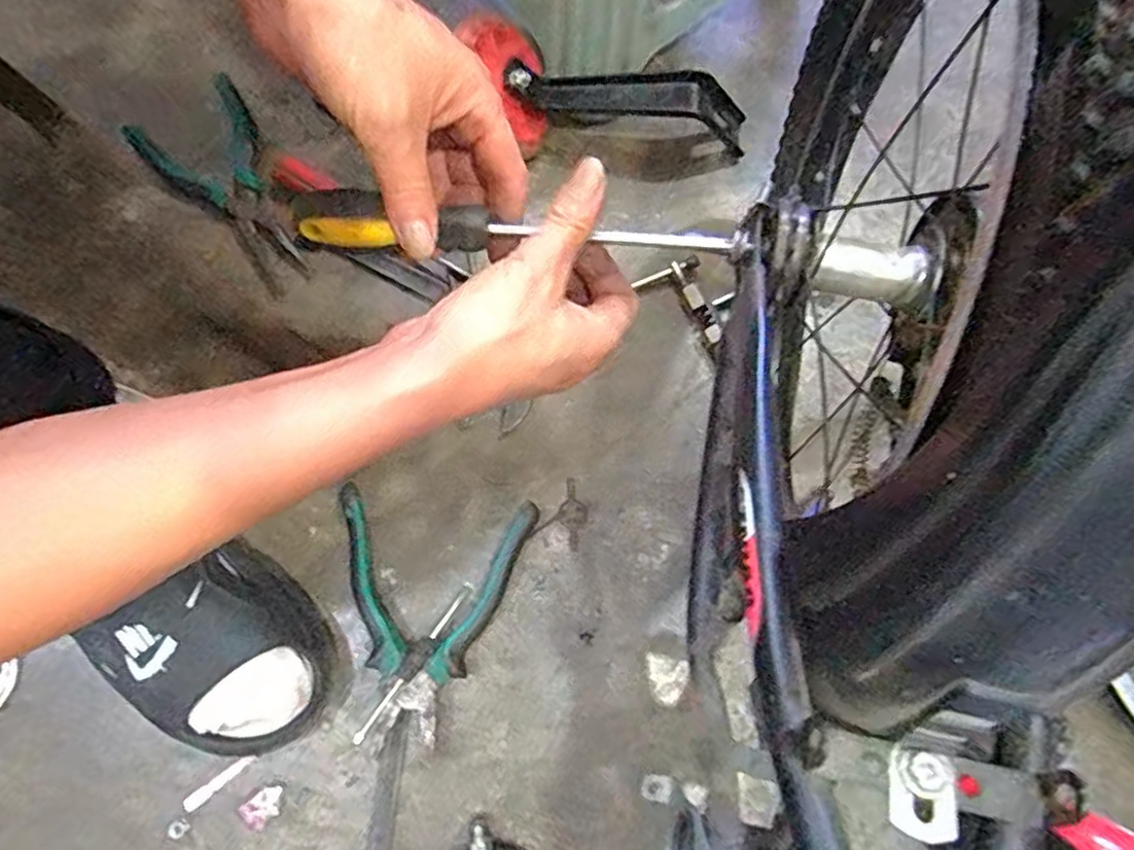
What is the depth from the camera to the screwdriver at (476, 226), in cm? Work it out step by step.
Edge pixels: (297, 232), (736, 241)
Actual size parallel to the image plane ≈ 21.8 cm
Size in pixels = √((736 - 297)² + (241 - 232)²) = 439 px
Focal length ≈ 680 px
Depth = focal length · actual size / size in pixels = 680 · 21.8 / 439 = 33.8 cm
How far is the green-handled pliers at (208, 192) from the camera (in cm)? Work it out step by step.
Edge pixels: (121, 128), (307, 276)
Actual size parallel to the image plane ≈ 19.0 cm
Size in pixels = √((307 - 121)² + (276 - 128)²) = 238 px
Depth = focal length · actual size / size in pixels = 680 · 19.0 / 238 = 54.3 cm
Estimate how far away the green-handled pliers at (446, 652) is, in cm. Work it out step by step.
Edge pixels: (354, 484), (354, 745)
Actual size parallel to the image plane ≈ 18.3 cm
Size in pixels = 745 - 484 = 261 px
Depth = focal length · actual size / size in pixels = 680 · 18.3 / 261 = 47.7 cm
